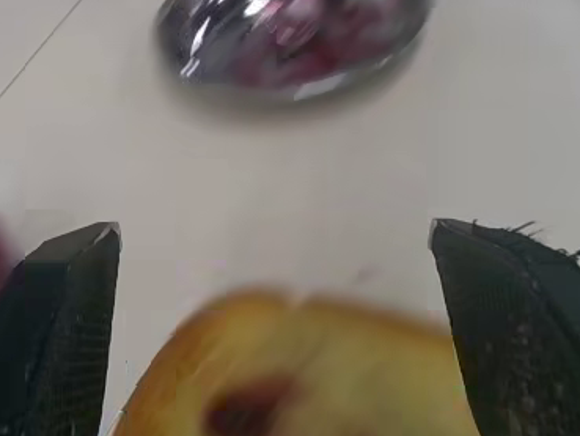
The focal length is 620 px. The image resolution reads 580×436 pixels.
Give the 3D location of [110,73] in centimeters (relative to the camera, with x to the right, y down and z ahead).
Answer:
(-9.9, -8.0, 33.4)

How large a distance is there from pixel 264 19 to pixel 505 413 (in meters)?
0.286

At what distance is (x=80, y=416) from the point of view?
0.246 feet

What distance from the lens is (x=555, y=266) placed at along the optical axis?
0.079 m

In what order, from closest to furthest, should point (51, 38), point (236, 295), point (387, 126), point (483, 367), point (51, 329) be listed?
1. point (51, 329)
2. point (483, 367)
3. point (236, 295)
4. point (387, 126)
5. point (51, 38)

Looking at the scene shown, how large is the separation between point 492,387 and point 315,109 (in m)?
0.219

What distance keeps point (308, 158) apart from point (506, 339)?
197mm

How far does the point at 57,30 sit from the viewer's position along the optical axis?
1.210 feet

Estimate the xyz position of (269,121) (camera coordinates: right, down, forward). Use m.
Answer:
(-0.010, -0.045, 0.291)

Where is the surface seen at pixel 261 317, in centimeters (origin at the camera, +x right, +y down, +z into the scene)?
(-1.0, 3.2, 20.5)

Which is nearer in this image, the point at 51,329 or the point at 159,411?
the point at 51,329

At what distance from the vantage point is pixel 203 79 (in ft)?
0.957

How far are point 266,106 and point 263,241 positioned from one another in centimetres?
8.1

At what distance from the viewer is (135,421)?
7.32 inches

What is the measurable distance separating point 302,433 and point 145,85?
0.209 metres

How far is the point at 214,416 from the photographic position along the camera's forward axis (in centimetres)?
18.5

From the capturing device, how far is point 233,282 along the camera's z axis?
0.237 m

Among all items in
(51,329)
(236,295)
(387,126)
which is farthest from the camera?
(387,126)

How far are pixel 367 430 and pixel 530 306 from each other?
0.374 feet

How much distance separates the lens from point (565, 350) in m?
0.069

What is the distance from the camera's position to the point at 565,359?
69 millimetres

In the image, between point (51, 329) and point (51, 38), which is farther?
point (51, 38)

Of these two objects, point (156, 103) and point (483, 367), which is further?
point (156, 103)
